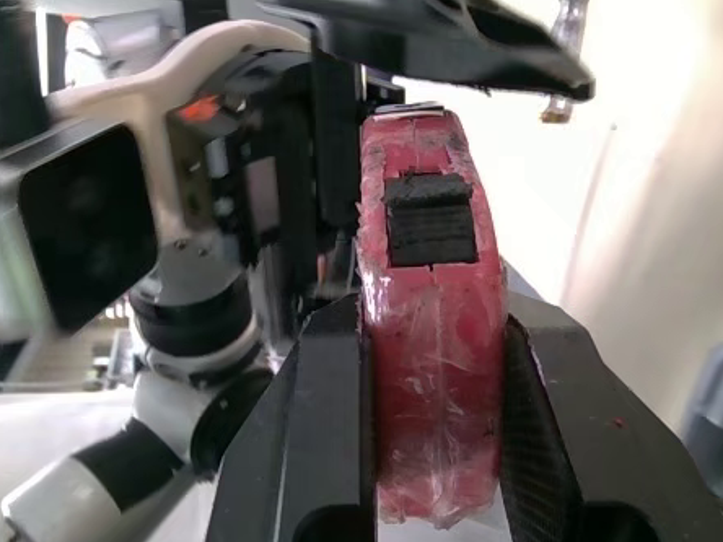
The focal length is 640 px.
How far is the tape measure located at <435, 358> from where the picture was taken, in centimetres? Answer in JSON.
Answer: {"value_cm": 7.8}
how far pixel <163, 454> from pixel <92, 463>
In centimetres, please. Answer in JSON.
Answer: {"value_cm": 3.2}
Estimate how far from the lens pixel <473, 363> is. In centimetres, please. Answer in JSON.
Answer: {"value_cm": 7.8}
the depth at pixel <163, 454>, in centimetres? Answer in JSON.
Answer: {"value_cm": 31.2}
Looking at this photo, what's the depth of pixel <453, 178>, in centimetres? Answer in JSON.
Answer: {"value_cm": 9.1}
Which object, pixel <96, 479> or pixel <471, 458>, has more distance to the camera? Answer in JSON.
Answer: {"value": "pixel <96, 479>"}
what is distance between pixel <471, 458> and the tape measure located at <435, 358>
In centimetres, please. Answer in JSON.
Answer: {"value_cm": 1.4}
